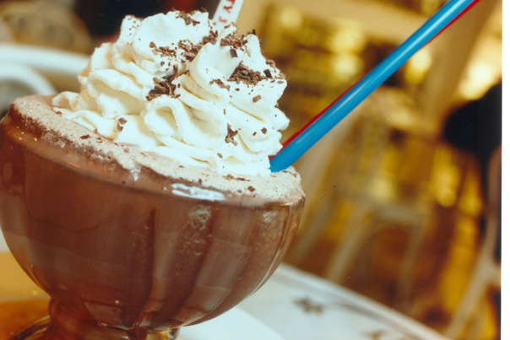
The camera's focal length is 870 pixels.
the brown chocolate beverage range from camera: 13.3 in.
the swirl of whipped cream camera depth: 15.0 in.
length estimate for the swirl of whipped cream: 3.6 in.
